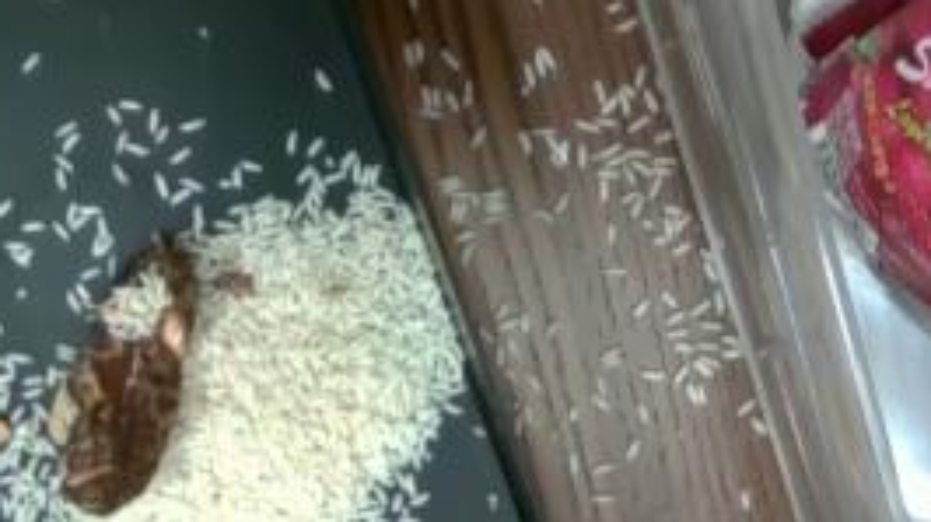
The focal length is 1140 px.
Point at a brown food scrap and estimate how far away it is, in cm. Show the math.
Pixel: (124, 387)
Opposite edges: (82, 361), (179, 393)
Size in pixels = sqrt((179 - 82)**2 + (393 - 361)**2) = 102 px
Physical size ~ 2.7 cm
Depth = focal length * physical size / size in pixels = 1140 * 2.7 / 102 = 30.2 cm
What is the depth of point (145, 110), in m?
0.305
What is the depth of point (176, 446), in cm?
31.4
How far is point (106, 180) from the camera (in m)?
0.310
